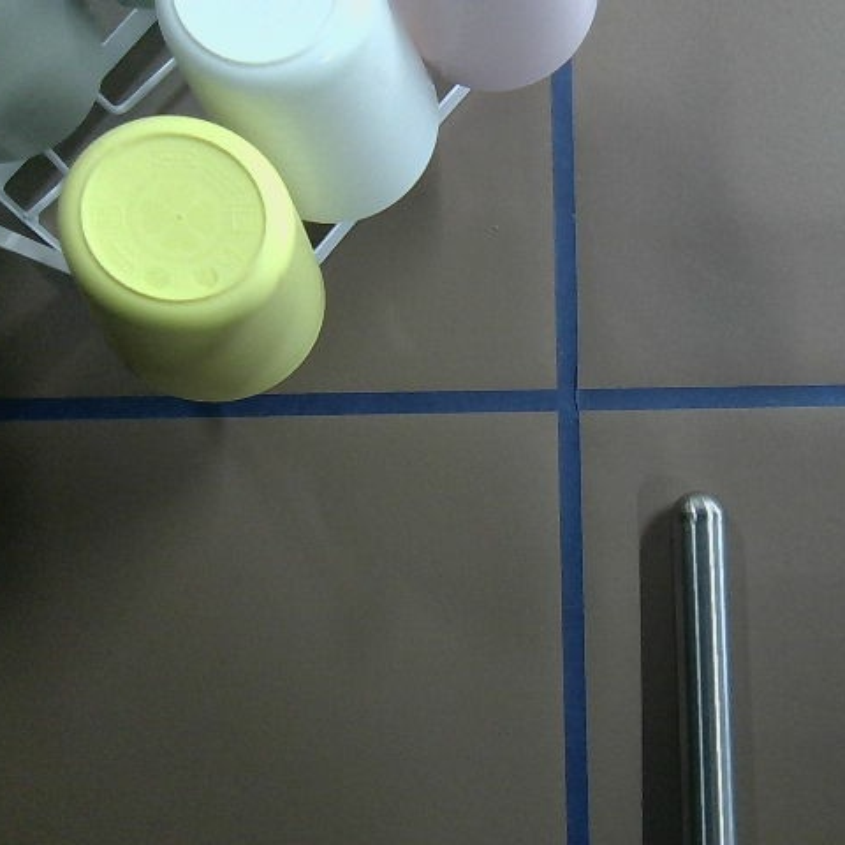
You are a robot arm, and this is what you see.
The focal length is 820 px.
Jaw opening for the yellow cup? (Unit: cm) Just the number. 5.8
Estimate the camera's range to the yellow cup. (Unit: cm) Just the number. 20.9
